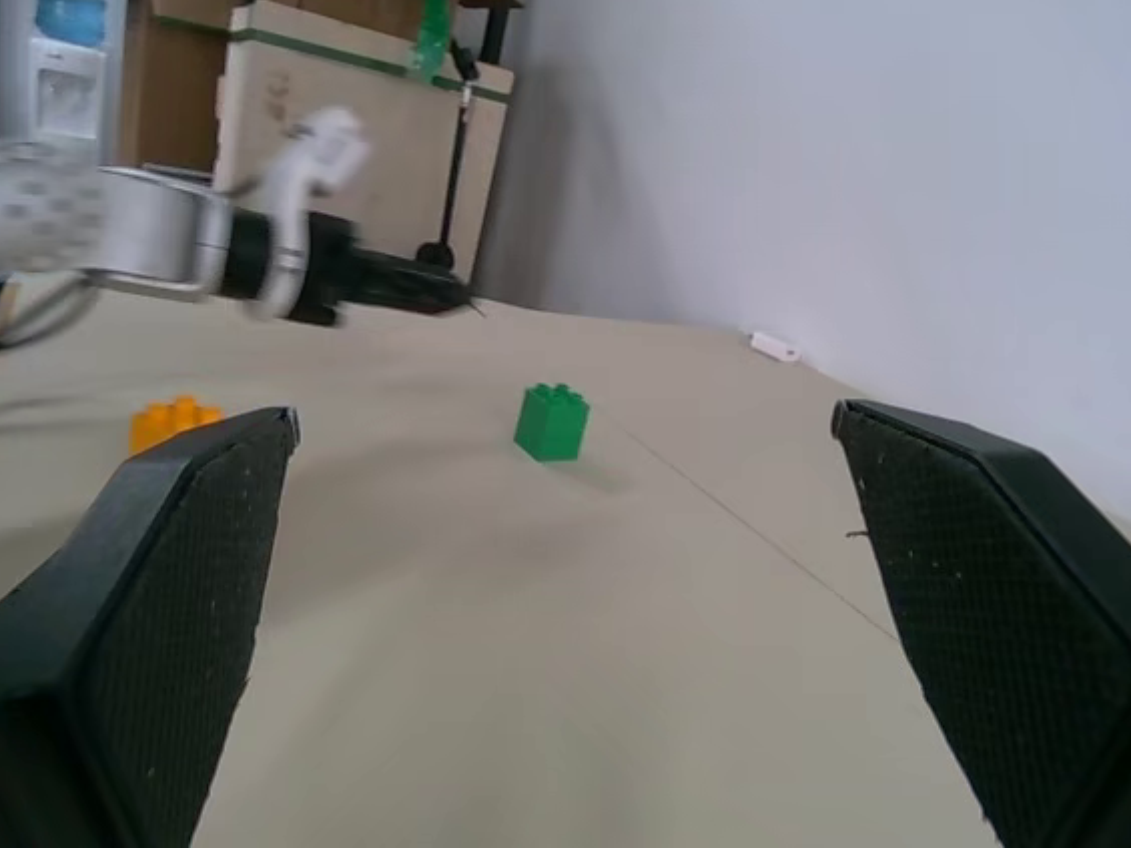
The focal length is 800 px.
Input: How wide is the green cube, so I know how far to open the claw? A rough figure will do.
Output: approximately 4cm
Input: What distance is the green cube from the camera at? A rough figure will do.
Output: approximately 49cm
